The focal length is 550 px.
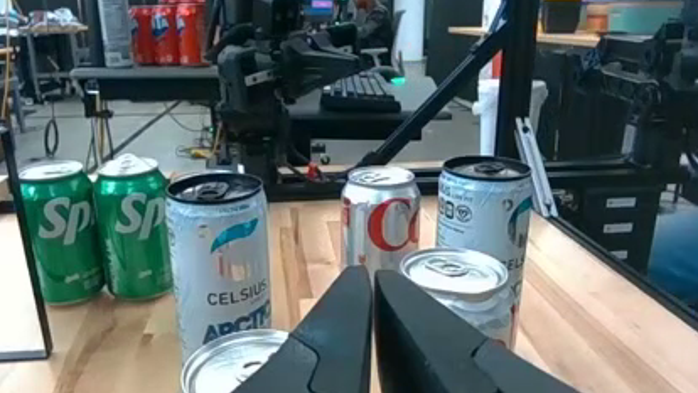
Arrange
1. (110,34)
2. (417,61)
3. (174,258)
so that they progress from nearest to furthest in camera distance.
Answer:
(174,258)
(110,34)
(417,61)

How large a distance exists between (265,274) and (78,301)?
243 mm

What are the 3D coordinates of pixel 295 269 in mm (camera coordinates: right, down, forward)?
(-55, 74, 560)

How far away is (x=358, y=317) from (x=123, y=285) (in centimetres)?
45.5

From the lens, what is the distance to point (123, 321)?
458 millimetres

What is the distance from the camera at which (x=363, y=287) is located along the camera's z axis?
0.09 meters

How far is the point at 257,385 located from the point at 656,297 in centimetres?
53.6

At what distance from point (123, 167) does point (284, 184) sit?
322mm

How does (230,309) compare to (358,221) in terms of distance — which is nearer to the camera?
(230,309)

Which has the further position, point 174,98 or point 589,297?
point 174,98

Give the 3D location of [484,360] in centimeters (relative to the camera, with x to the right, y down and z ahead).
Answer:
(1.7, 2.0, 6.8)

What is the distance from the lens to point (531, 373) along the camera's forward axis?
0.07 meters

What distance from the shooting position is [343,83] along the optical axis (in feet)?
4.16

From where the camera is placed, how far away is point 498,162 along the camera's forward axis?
0.36 m

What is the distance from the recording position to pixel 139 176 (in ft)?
1.50

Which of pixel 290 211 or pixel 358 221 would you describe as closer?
pixel 358 221

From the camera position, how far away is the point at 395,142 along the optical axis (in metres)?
0.76

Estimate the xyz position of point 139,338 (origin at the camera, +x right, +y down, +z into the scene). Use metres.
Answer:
(-0.172, 0.116, 0.437)

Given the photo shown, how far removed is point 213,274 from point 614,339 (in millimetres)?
323

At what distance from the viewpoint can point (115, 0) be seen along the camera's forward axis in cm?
106.9

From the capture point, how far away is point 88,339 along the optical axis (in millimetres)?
433

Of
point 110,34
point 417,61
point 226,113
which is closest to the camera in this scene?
point 226,113

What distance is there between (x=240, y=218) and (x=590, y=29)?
111.29 inches
